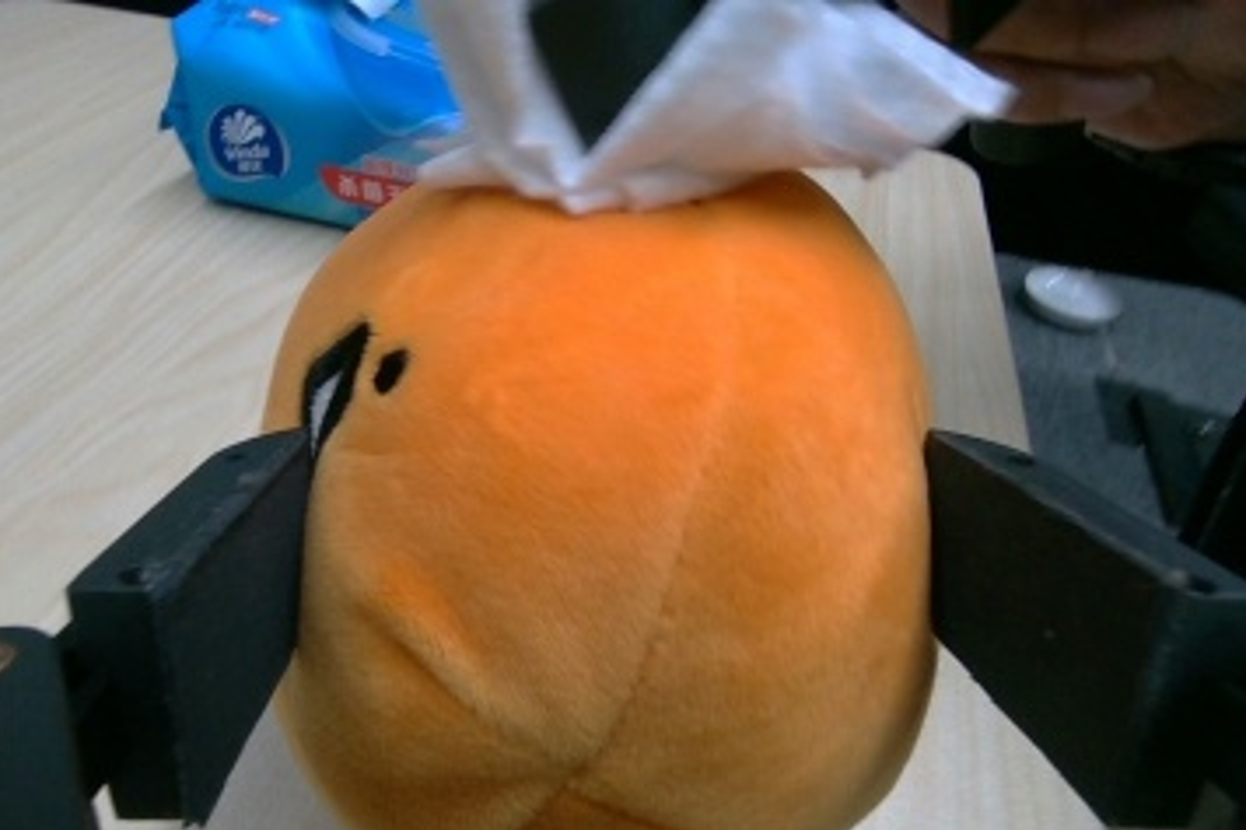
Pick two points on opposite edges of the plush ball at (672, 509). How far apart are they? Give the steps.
Physical size ≈ 6.7 cm
Edge pixels: (308, 520), (924, 502)
Size in the image = √((924 − 308)² + (520 − 502)²) = 616 px
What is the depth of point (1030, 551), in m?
0.075
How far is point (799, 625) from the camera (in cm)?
7.1
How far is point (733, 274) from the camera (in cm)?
8.7
